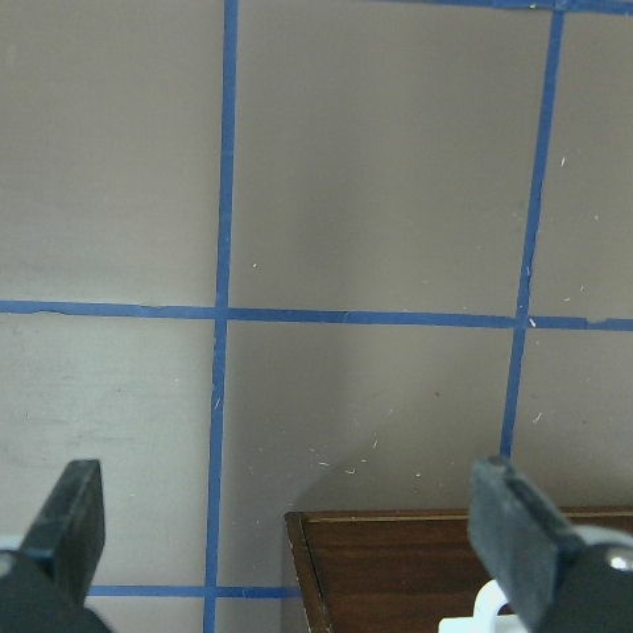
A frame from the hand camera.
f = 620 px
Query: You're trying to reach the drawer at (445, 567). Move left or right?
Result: right
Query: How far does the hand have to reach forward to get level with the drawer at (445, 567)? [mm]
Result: 235 mm
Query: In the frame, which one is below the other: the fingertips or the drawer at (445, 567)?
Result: the drawer at (445, 567)
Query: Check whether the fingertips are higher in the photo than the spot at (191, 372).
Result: no
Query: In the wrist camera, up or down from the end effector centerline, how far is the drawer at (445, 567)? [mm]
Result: down 187 mm
